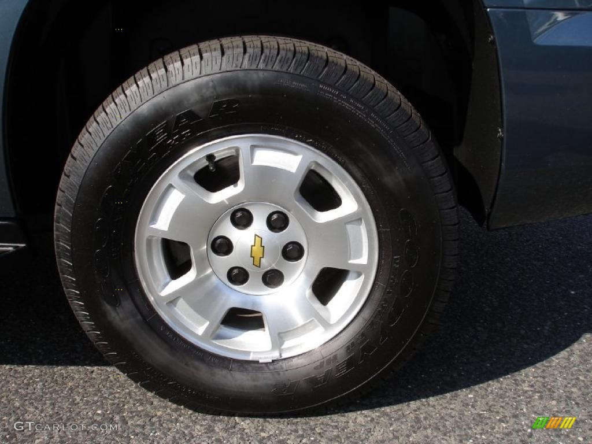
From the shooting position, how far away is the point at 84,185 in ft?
5.53

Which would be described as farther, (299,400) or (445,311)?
(445,311)

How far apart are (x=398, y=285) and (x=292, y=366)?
37 cm

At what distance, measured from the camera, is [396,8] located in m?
2.12

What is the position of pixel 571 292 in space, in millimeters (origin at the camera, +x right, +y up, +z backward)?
(1098, -280, -2562)

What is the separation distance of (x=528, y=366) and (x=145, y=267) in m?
1.26

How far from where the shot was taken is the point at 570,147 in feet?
5.55

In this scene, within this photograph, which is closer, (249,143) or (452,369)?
(249,143)

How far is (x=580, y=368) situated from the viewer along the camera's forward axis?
2074 millimetres

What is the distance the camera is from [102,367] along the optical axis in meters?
2.05

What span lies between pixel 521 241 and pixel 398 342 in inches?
57.9

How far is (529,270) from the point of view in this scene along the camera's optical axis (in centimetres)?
274

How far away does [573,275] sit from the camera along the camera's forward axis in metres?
2.71

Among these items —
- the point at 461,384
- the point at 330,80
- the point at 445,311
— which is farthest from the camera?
the point at 445,311

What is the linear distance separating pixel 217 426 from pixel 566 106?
1.27m

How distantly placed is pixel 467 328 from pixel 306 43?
1.18m

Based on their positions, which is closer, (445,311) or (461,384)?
(461,384)

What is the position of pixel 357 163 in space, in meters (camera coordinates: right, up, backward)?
(0.16, 0.15, -1.69)

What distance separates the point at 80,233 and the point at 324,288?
706mm

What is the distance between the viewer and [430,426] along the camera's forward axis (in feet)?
5.91

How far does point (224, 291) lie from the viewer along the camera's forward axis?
5.91ft

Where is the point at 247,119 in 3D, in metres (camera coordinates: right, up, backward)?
(-0.12, 0.26, -1.66)

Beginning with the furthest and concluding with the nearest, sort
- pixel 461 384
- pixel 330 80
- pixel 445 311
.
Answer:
pixel 445 311
pixel 461 384
pixel 330 80
